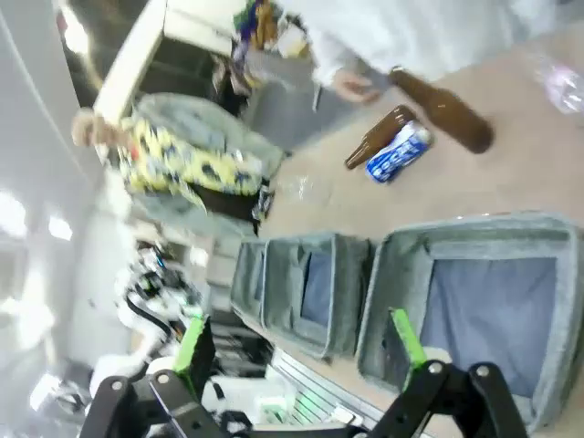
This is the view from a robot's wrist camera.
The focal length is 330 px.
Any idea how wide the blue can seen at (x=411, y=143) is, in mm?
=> It's about 48mm across.
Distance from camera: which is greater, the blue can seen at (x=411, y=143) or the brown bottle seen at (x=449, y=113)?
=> That would be the blue can.
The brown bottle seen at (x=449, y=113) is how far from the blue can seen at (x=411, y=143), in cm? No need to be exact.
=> Approximately 15cm.
